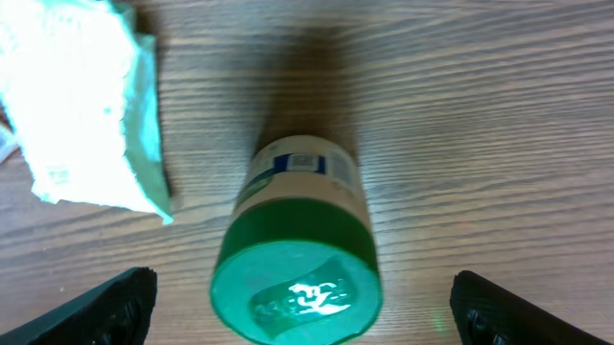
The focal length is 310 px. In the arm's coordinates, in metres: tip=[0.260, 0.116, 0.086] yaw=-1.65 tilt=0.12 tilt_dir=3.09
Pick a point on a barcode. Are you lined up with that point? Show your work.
Barcode: pixel (301, 161)
Where the gripper would land: (303, 260)
Error right in the picture ≈ -0.002 m
Error up in the picture ≈ 0.010 m
Picture right, in the arm's axes = (cos(yaw), sin(yaw)) = (cos(-1.65), sin(-1.65)) = (-0.079, -0.997)
Picture up, in the arm's axes = (-sin(yaw), cos(yaw)) = (0.997, -0.079)
Move = error right × picture right + error up × picture up = -0.002 × (-0.079, -0.997) + 0.010 × (0.997, -0.079) = (0.010, 0.001) m
Target = tip + move = (0.260, 0.116) + (0.010, 0.001) = (0.270, 0.117) m
Distance to move = √(0.010² + 0.001²) = 0.010 m
Lined up (within 0.02 m)? 0.010 < 0.02, so yes
